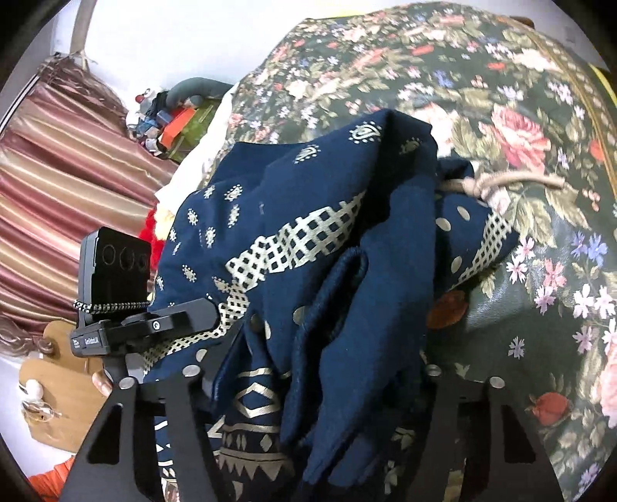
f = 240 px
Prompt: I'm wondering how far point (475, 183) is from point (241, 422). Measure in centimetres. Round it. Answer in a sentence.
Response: The actual distance between point (241, 422) and point (475, 183) is close to 15 centimetres.

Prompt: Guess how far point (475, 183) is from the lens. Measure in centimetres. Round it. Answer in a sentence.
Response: From the viewpoint of this photo, point (475, 183) is 10 centimetres away.

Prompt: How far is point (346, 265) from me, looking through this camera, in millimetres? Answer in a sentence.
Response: Looking through the camera, point (346, 265) is about 75 millimetres away.

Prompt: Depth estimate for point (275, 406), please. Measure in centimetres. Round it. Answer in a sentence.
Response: Point (275, 406) has a depth from the camera of 7 centimetres.

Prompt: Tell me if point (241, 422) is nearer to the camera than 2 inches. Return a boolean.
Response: False

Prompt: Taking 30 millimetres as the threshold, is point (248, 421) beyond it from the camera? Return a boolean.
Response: True

